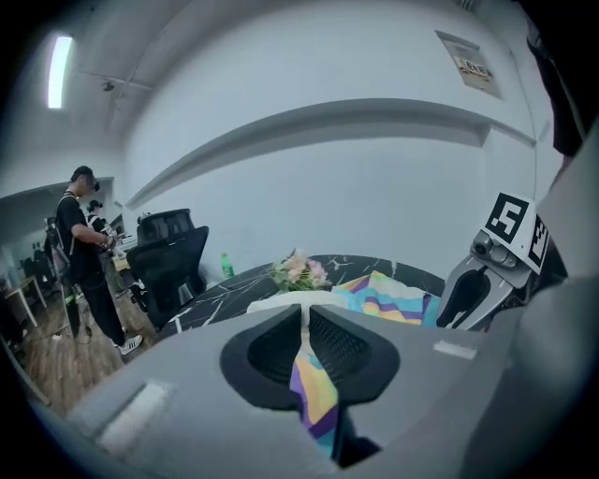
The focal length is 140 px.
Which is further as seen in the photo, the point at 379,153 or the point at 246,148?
the point at 246,148

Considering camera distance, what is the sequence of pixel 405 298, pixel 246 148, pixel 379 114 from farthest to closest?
1. pixel 246 148
2. pixel 379 114
3. pixel 405 298

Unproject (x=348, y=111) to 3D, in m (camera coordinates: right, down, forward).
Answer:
(0.268, -0.713, 0.631)

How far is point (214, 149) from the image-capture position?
918 mm

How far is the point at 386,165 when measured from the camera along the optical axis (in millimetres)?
685

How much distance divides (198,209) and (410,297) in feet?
5.174

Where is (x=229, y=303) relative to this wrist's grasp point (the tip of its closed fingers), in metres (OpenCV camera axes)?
(-0.212, 0.138, 0.244)

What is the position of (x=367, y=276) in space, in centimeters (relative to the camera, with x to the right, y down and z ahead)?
(20.5, 12.6, 40.9)

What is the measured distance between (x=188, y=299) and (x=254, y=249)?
627mm

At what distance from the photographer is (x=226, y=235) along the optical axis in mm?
1132

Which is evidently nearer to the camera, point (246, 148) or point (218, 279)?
point (246, 148)

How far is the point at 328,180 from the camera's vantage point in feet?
2.620

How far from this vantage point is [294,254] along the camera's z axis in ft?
1.331

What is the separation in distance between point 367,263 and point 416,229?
19.86 inches

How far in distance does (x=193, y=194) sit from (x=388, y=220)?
5.385ft

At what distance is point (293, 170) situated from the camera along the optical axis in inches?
33.15

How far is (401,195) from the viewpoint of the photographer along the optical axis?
700 millimetres

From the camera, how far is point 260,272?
525 millimetres

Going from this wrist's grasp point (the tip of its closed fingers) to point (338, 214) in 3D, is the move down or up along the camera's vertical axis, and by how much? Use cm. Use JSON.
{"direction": "up", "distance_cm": 18.4}

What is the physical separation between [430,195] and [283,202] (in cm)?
91.9

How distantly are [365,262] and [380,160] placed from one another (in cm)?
59.3

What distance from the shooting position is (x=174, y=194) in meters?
1.233

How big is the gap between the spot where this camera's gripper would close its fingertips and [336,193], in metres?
0.787

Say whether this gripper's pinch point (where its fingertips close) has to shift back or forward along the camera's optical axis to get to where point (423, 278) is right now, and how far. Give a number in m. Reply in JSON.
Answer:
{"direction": "forward", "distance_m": 0.247}

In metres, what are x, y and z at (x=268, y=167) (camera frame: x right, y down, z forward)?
(-0.225, -0.460, 0.882)

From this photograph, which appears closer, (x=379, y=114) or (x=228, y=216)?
(x=379, y=114)

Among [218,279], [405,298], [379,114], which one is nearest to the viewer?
[405,298]
